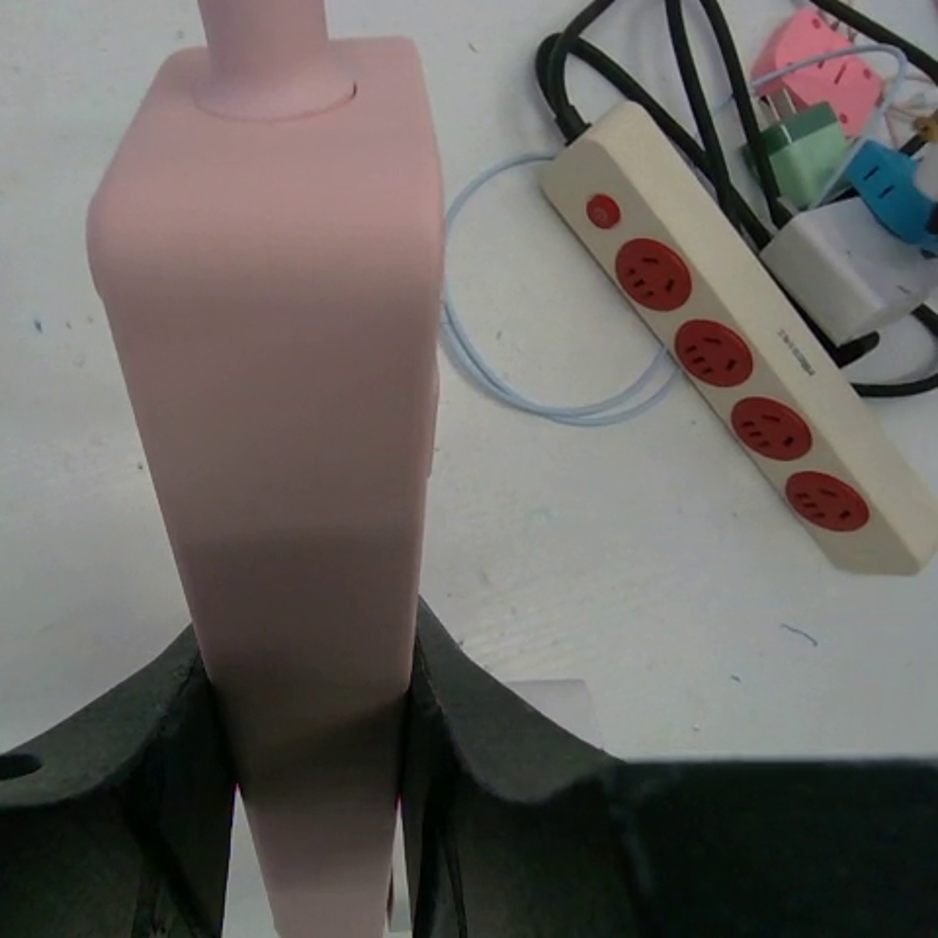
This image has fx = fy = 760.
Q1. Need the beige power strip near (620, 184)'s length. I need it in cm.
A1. The maximum extent of the beige power strip near (620, 184) is roughly 24.3 cm.

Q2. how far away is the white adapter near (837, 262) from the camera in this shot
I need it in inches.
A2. Measured from the camera, the white adapter near (837, 262) is 12.8 in away.

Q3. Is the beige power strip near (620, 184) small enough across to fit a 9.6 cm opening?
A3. Yep.

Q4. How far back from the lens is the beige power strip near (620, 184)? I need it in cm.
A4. The camera sees the beige power strip near (620, 184) at a depth of 31.2 cm.

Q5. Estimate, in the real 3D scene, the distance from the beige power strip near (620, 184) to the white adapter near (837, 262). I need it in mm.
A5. Between the beige power strip near (620, 184) and the white adapter near (837, 262), the distance is 103 mm.

